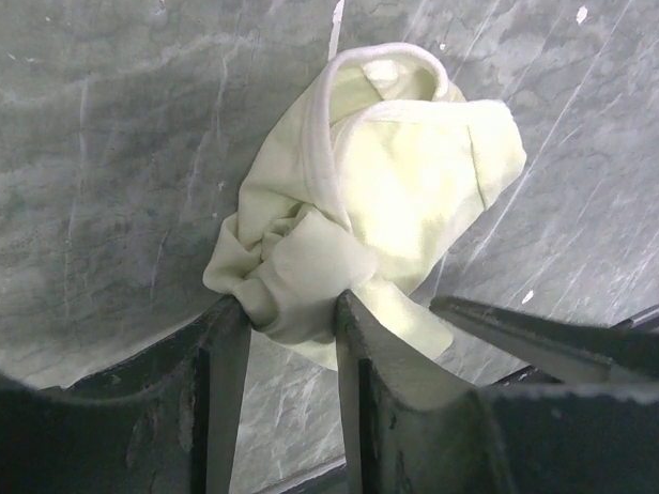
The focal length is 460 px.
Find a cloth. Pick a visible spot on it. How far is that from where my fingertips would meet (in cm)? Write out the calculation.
Where the fingertips would meet: at (291, 294), depth: about 14.9 cm
Cloth: at (388, 161), depth: about 14.9 cm
Ahead = object depth - fingertip depth = 14.9 - 14.9 = 0.0 cm
Right of the fingertips: about 3.2 cm
Down from the fingertips: about -4.3 cm
Distance = sqrt(ahead^2 + right^2 + down^2) = sqrt(0.0^2 + 3.2^2 + (-4.3)^2) = 5.4 cm
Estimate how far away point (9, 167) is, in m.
0.102
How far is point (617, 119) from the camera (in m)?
0.237
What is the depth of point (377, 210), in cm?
15.5
